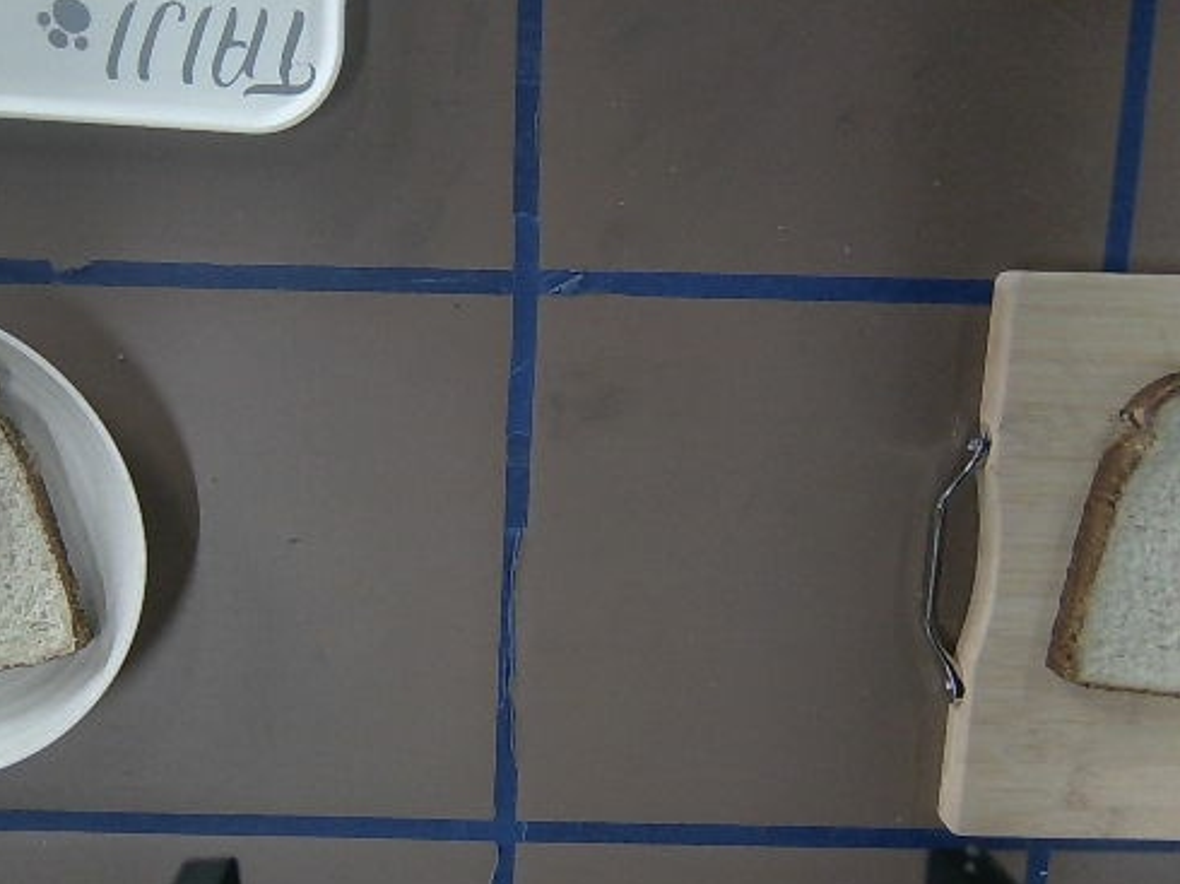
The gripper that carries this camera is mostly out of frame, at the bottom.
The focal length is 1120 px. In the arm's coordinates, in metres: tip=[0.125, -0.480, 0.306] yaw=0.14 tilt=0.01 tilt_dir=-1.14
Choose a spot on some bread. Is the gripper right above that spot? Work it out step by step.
Bread: pixel (1159, 593)
Where the gripper would land: (522, 522)
Error right in the image ≈ 0.254 m
Error up in the image ≈ -0.032 m
Image right, in the arm's axes = (cos(yaw), sin(yaw)) = (cos(0.14), sin(0.14)) = (0.990, 0.140)
Image up, in the arm's axes = (-sin(yaw), cos(yaw)) = (-0.140, 0.990)
Move = error right × image right + error up × image up = 0.254 × (0.990, 0.140) + (-0.032) × (-0.140, 0.990) = (0.256, 0.004) m
Target = tip + move = (0.125, -0.480) + (0.256, 0.004) = (0.381, -0.476) m
Distance to move = √(0.256² + 0.004²) = 0.256 m
Lined up (within 0.02 m)? 0.256 ≥ 0.02, so no
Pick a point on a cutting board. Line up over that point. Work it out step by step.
Cutting board: pixel (1048, 757)
Where the gripper would land: (522, 522)
Error right in the image ≈ 0.219 m
Error up in the image ≈ -0.106 m
Image right, in the arm's axes = (cos(yaw), sin(yaw)) = (cos(0.14), sin(0.14)) = (0.990, 0.140)
Image up, in the arm's axes = (-sin(yaw), cos(yaw)) = (-0.140, 0.990)
Move = error right × image right + error up × image up = 0.219 × (0.990, 0.140) + (-0.106) × (-0.140, 0.990) = (0.232, -0.074) m
Target = tip + move = (0.125, -0.480) + (0.232, -0.074) = (0.357, -0.554) m
Distance to move = √(0.232² + (-0.074)²) = 0.244 m
Lined up before the move (within 0.02 m)? 0.244 ≥ 0.02, so no
